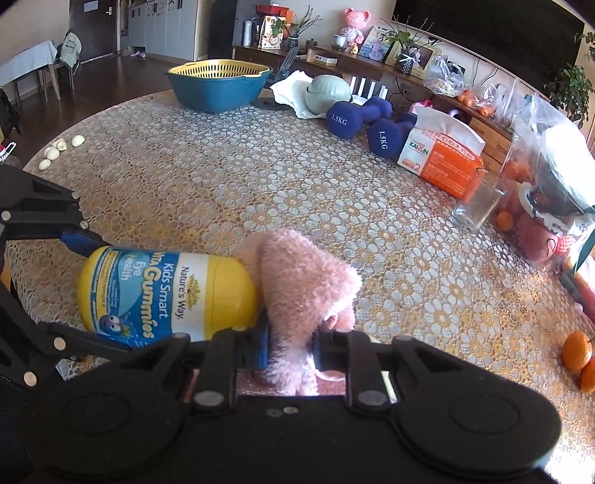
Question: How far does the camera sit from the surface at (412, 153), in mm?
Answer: 381 mm

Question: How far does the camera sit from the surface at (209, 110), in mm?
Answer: 432 mm

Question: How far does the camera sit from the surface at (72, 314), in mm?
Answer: 172 mm

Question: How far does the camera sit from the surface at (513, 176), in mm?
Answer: 341 mm

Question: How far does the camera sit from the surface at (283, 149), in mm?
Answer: 384 mm

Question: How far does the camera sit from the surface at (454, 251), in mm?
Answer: 297 mm

